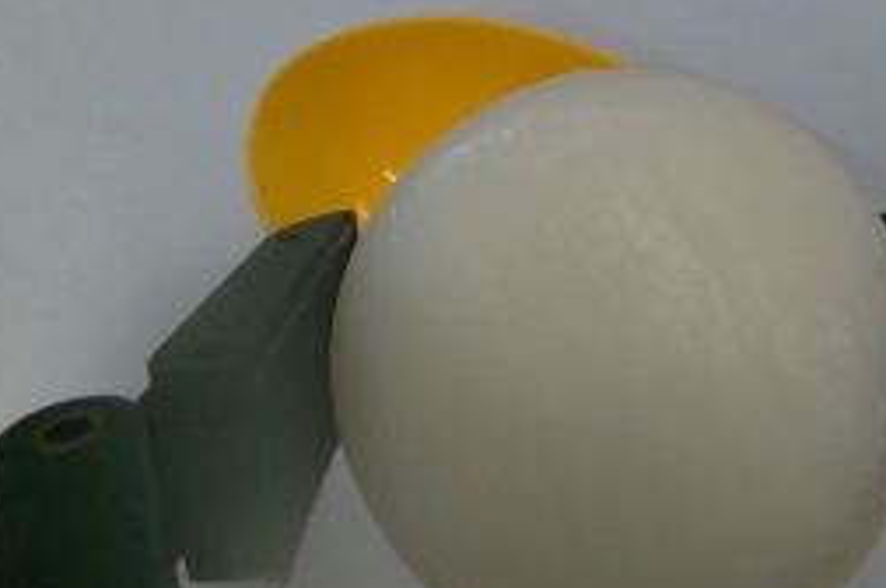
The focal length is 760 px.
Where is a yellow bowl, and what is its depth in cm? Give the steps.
Pixel: (383, 85)
Opposite edges: (253, 188), (515, 25)
Size in pixels = sqrt((515 - 253)^2 + (188 - 25)^2) = 309 px
True size: about 6.5 cm
Depth = focal length * true size / size in pixels = 760 * 6.5 / 309 = 16.0 cm
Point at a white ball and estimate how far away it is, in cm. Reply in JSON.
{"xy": [628, 358], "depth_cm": 6.8}
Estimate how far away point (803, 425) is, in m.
0.068
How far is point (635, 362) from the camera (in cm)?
6.8
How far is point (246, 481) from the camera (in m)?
0.066
